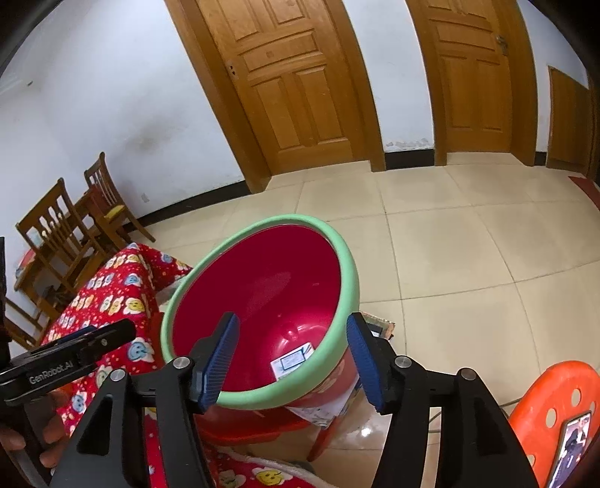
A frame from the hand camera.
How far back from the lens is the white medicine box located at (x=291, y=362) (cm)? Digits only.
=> 40.5
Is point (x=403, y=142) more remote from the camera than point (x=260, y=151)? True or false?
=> false
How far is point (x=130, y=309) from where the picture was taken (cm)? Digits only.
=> 25.3
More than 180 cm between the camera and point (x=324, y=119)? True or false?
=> false
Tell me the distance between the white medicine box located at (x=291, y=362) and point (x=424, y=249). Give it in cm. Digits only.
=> 74.7
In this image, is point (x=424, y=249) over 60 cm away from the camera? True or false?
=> true
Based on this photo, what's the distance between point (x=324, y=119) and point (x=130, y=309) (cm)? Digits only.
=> 159.7
